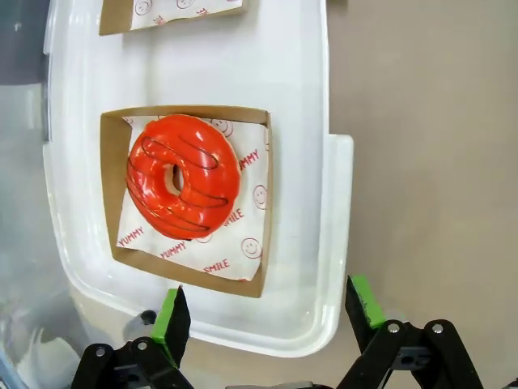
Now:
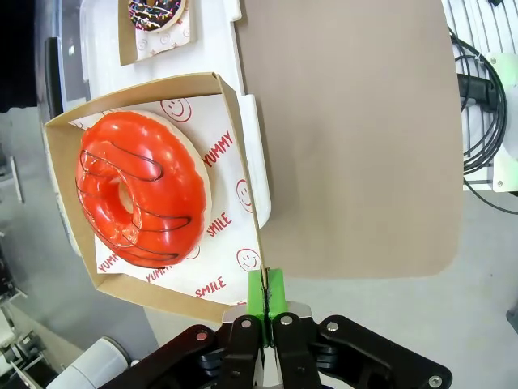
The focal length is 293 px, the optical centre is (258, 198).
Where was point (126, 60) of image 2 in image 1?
[111, 28]
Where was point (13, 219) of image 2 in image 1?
out of view
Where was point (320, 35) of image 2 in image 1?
[468, 58]
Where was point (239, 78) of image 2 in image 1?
[327, 97]
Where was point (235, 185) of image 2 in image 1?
moved
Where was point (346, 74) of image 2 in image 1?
[494, 135]
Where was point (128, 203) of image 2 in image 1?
moved
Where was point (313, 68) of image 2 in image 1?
[452, 110]
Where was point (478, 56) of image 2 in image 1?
out of view
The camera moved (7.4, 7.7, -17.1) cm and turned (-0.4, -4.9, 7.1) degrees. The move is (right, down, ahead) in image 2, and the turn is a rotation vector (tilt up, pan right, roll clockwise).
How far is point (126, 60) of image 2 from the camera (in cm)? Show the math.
Match in image 1: (111, 28)
Lens distortion: too large to triangulate
Depth by eye ≈ 37.8 cm
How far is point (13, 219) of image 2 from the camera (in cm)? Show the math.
Match in image 1: out of view, so can't triangulate
Depth by eye ≈ 260.5 cm
